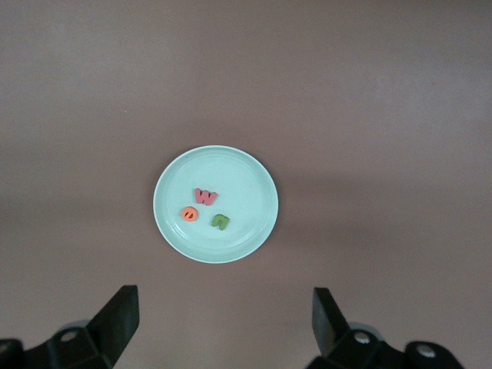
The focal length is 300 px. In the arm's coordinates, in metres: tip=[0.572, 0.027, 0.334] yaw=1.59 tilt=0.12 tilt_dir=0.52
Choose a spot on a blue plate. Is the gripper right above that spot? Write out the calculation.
Blue plate: pixel (227, 228)
Spot straight below the gripper: (227, 178)
Error right in the image ~ -0.002 m
Error up in the image ~ -0.089 m
Image right, in the arm's axes = (cos(yaw), sin(yaw)) = (cos(1.59), sin(1.59)) = (-0.019, 1.000)
Image up, in the arm's axes = (-sin(yaw), cos(yaw)) = (-1.000, -0.019)
Move = error right * image right + error up * image up = -0.002 * (-0.019, 1.000) + (-0.089) * (-1.000, -0.019) = (0.089, 0.000) m
New position = tip + move = (0.572, 0.027) + (0.089, 0.000) = (0.661, 0.027) m
Length of the move = sqrt(0.089**2 + 0.000**2) = 0.089 m
Lined up (within 0.02 m)? 0.089 >= 0.02, so no
